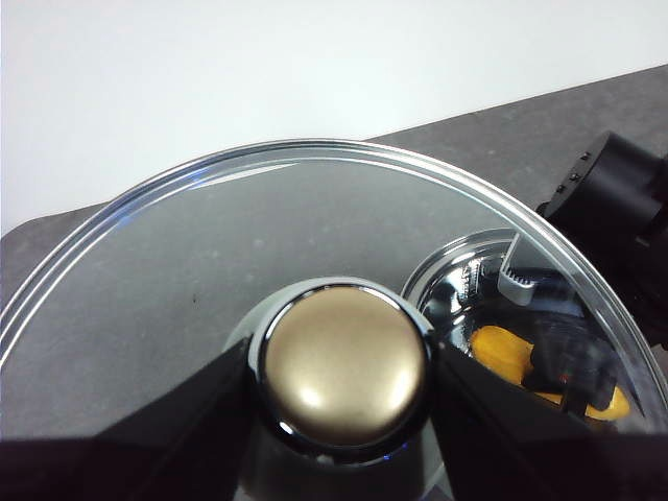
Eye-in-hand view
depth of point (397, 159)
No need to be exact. The depth is 20 cm.
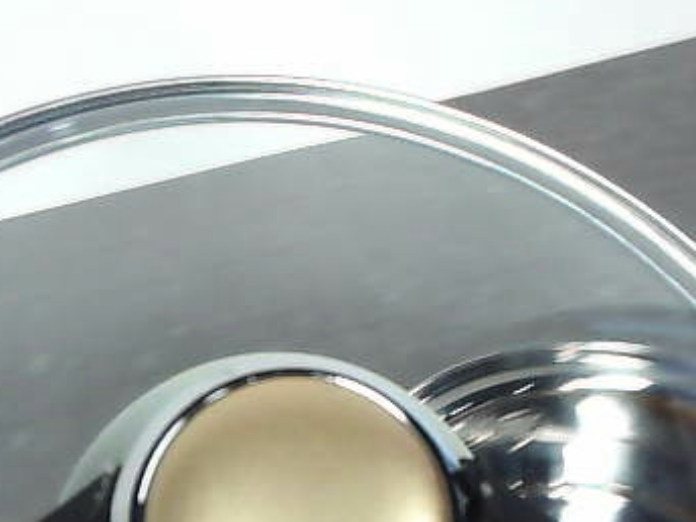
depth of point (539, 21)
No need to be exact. The depth is 86 cm.
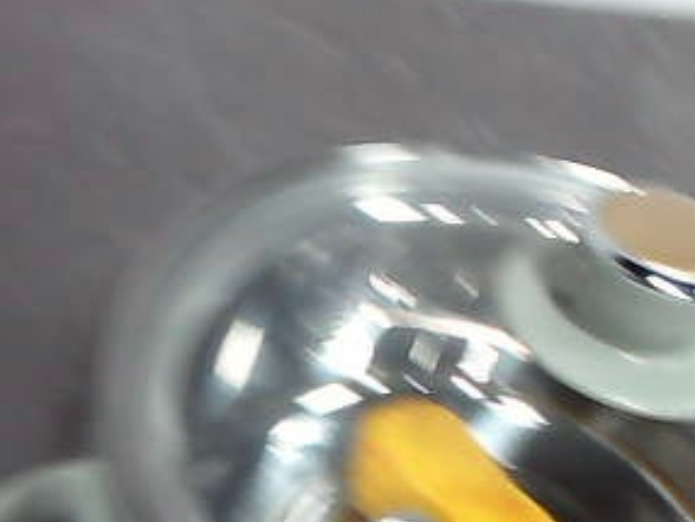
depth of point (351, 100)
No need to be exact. The depth is 67 cm.
